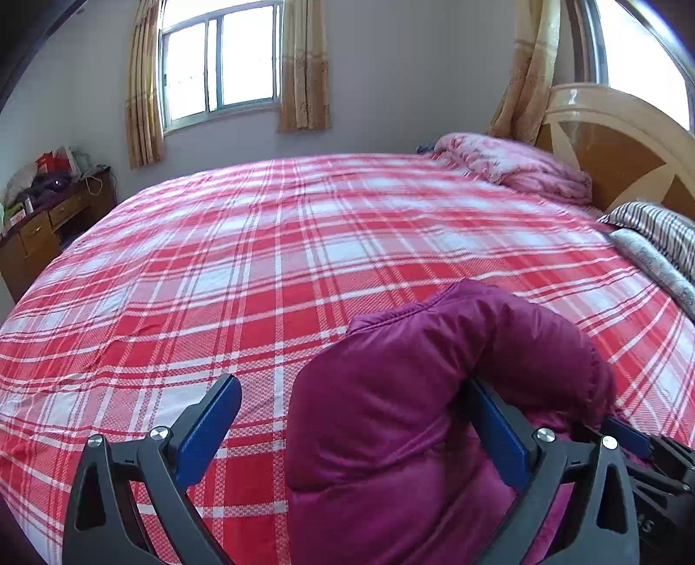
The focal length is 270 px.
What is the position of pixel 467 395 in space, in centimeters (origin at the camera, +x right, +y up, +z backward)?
(4.9, -4.0, -9.8)

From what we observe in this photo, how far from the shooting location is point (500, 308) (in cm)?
9.8

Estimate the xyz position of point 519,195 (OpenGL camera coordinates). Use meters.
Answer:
(0.483, 0.292, -0.607)

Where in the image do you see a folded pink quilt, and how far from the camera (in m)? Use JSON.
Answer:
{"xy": [513, 165], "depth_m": 0.639}

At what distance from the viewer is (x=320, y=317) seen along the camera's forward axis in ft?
0.763

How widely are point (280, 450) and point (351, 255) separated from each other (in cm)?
22.7

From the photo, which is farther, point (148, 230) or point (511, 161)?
point (511, 161)

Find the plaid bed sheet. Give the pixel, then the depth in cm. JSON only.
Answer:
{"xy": [282, 261], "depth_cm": 30.8}

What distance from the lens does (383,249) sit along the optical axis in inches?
12.78

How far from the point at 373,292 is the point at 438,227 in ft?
0.660

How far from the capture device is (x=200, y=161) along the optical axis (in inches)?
62.67

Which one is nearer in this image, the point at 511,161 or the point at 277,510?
the point at 277,510

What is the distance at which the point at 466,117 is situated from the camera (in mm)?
1619

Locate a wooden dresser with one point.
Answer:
(39, 226)

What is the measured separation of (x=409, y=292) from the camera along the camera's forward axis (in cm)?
25.7

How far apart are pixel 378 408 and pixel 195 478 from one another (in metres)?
0.069

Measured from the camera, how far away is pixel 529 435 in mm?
62

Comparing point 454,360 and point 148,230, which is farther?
point 148,230

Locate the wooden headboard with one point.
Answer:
[617, 144]

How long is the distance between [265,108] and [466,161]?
150.8 centimetres

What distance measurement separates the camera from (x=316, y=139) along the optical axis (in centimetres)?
167.3
